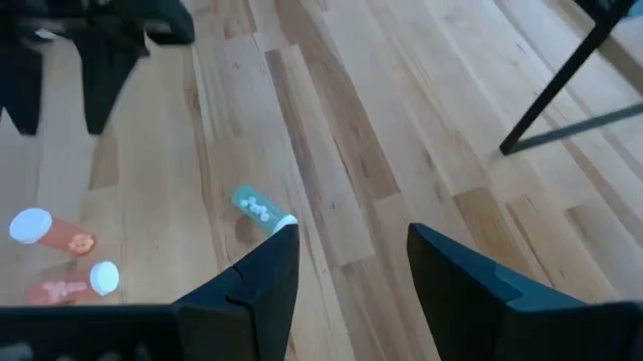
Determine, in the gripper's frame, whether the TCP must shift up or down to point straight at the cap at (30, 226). down
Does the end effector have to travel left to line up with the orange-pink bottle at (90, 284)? yes
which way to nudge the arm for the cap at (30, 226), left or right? left
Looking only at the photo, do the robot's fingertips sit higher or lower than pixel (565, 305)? higher
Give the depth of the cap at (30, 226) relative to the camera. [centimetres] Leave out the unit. 25.1
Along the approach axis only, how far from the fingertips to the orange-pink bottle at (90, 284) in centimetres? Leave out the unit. 13.5
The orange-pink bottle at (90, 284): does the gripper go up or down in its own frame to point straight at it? down
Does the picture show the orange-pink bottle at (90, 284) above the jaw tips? no
